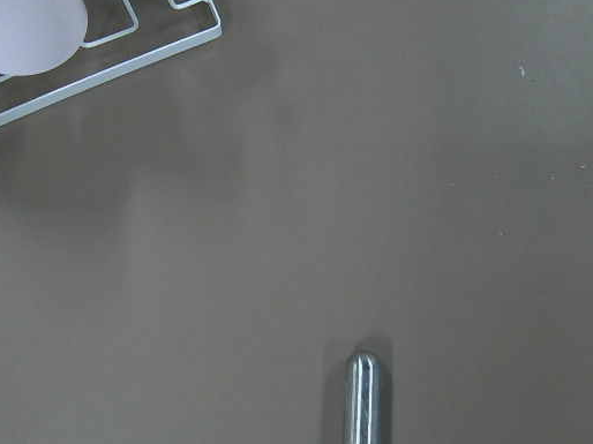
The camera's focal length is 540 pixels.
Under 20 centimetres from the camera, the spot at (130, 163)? no
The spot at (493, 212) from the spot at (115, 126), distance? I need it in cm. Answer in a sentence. The segment joining the spot at (493, 212) and the spot at (115, 126) has a length of 27.9 centimetres.
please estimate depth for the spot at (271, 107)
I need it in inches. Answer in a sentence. From the viewpoint of this photo, the spot at (271, 107) is 15.5 inches away.
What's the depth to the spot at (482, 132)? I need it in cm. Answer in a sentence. The estimated depth of the spot at (482, 132) from the camera is 40.3 centimetres.
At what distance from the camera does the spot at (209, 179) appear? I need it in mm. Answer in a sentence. In this image, the depth of the spot at (209, 179) is roughly 383 millimetres.
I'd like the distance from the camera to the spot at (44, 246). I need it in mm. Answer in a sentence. The z-distance from the camera to the spot at (44, 246) is 368 millimetres.
